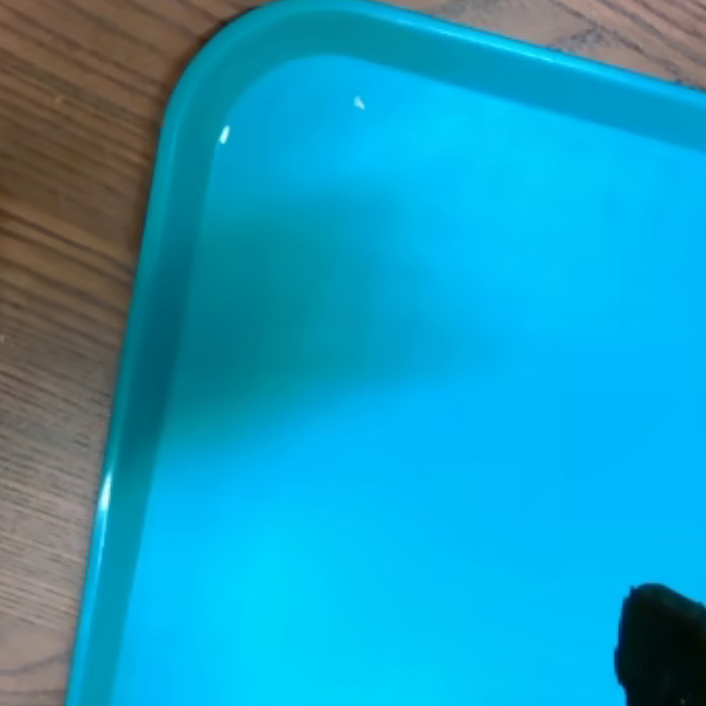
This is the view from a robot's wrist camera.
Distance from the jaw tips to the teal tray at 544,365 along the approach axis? 14.5 centimetres
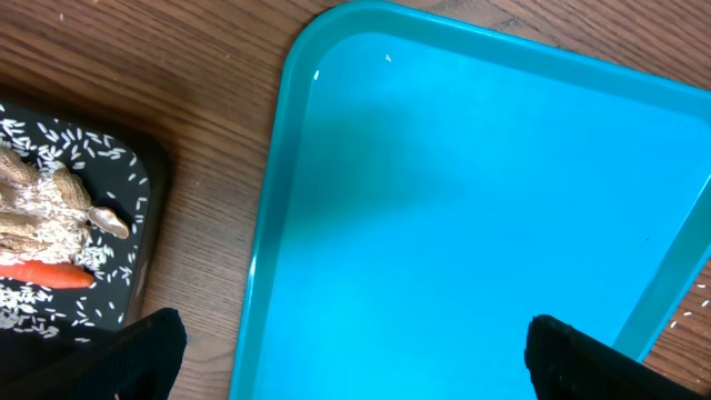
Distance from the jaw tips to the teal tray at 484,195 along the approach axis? 14.6 centimetres
